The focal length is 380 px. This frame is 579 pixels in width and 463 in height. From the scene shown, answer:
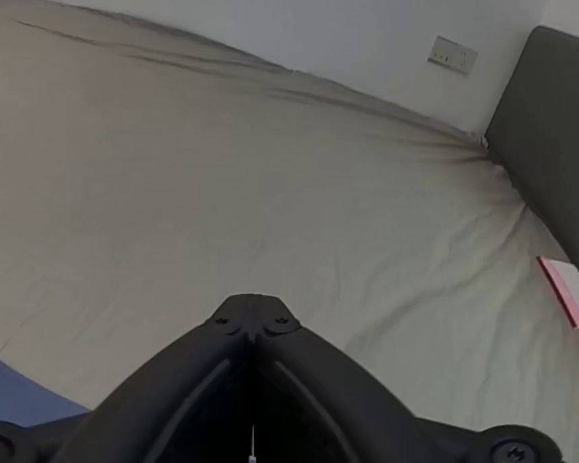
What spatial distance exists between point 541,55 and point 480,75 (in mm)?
260

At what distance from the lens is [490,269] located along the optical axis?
0.689m

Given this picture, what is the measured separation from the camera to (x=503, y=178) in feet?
3.626

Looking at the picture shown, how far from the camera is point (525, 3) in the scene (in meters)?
1.038

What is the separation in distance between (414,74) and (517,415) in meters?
1.167

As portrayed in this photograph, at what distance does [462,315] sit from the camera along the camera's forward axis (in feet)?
1.863

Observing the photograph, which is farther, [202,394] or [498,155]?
[498,155]

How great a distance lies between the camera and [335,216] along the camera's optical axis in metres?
0.666

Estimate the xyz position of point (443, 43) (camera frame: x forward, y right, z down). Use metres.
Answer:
(1.171, 0.568, -0.640)

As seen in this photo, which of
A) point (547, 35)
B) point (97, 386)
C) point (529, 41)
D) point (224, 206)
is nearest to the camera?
point (97, 386)

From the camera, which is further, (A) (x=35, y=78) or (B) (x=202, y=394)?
(A) (x=35, y=78)

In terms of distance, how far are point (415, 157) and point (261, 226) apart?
1.924 feet

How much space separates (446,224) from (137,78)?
2.629 ft

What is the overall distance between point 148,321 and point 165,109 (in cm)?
52.1

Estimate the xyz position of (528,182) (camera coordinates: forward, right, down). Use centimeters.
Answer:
(103.4, 74.2, -11.1)

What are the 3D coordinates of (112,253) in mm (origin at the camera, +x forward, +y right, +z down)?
(445, -218, 35)

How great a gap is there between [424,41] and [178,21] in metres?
0.900

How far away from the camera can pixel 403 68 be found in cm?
124.2

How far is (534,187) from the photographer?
3.299 feet

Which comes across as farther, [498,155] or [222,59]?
[498,155]

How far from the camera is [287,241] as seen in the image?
0.575 m

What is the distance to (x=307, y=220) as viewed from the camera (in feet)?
2.075

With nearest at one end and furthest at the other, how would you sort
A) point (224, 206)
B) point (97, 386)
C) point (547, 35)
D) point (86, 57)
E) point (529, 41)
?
point (97, 386) → point (224, 206) → point (86, 57) → point (547, 35) → point (529, 41)
